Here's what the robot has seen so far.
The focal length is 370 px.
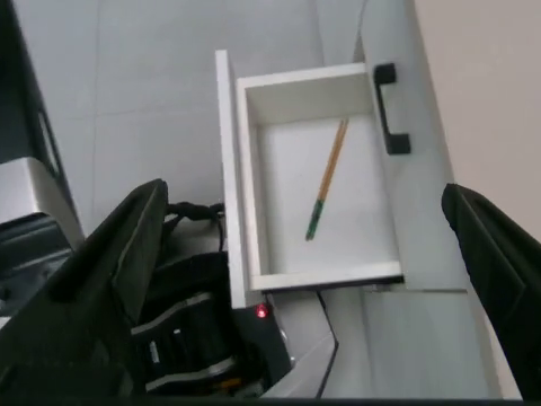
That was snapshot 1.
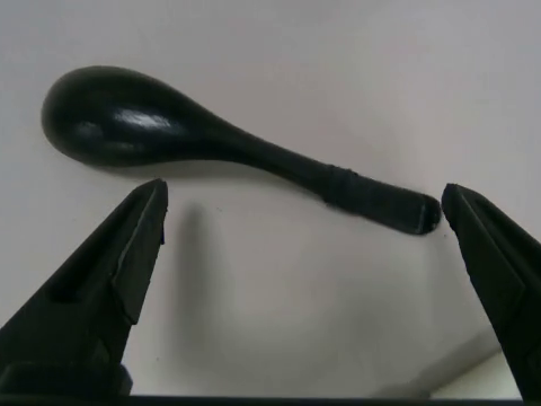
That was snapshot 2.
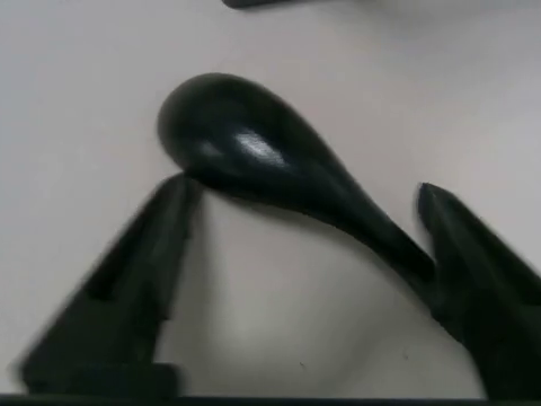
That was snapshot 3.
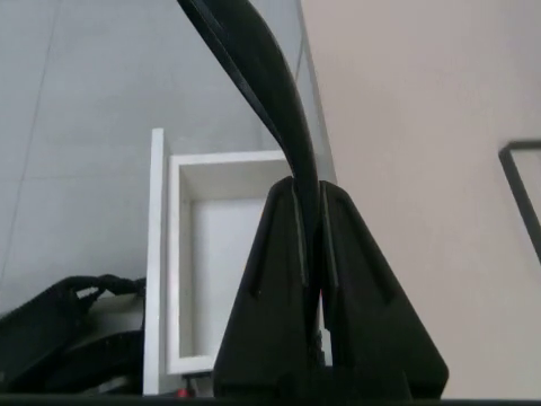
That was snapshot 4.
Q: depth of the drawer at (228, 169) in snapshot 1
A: Roughly 52.2 centimetres from the viewpoint.
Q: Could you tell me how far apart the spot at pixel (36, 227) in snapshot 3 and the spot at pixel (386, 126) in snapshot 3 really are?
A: ~15.3 centimetres
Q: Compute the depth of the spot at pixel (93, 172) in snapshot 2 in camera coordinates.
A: Roughly 17.5 centimetres.
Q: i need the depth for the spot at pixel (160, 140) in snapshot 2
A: About 15.4 centimetres from the camera.
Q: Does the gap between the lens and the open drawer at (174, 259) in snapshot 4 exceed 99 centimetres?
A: no
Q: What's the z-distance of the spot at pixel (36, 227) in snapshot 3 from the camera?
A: Roughly 14.1 centimetres from the viewpoint.
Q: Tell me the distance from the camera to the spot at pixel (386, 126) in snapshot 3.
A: It's about 17.0 centimetres away.
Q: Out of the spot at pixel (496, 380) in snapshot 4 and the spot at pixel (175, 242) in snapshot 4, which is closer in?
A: That would be the spot at pixel (496, 380) in snapshot 4.
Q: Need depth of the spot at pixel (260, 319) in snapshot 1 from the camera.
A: About 78.6 centimetres from the camera.
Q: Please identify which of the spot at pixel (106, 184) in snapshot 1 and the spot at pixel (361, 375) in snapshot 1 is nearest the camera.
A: the spot at pixel (361, 375) in snapshot 1
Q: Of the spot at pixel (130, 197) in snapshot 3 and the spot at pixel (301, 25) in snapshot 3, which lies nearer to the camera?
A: The spot at pixel (130, 197) in snapshot 3.
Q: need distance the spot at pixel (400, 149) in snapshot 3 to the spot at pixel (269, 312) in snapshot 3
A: About 9.5 centimetres.
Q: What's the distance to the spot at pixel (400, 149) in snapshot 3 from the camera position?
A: 17.0 centimetres or so.
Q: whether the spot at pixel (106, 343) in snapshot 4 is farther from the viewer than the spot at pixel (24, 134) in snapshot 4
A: no
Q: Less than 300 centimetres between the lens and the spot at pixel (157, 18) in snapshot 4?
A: yes
